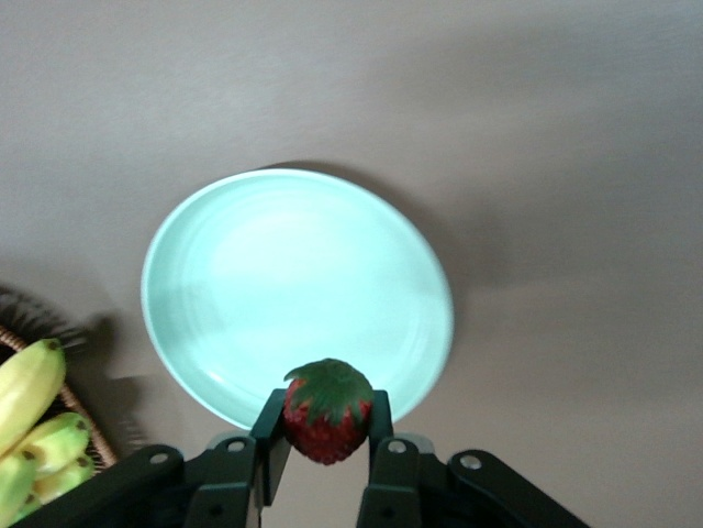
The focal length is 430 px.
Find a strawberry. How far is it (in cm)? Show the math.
Location: (327, 395)
Opposite edges: (326, 464), (330, 359)
Size in pixels = sqrt((330 - 326)^2 + (464 - 359)^2) = 105 px
True size ≈ 3.3 cm
Depth = focal length * true size / size in pixels = 430 * 3.3 / 105 = 13.5 cm
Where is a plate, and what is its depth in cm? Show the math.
Location: (279, 270)
Opposite edges: (142, 304), (448, 288)
Size in pixels = sqrt((448 - 142)^2 + (304 - 288)^2) = 306 px
True size ≈ 19.4 cm
Depth = focal length * true size / size in pixels = 430 * 19.4 / 306 = 27.3 cm
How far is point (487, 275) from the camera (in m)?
0.271
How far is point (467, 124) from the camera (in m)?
0.238
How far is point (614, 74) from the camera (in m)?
0.221
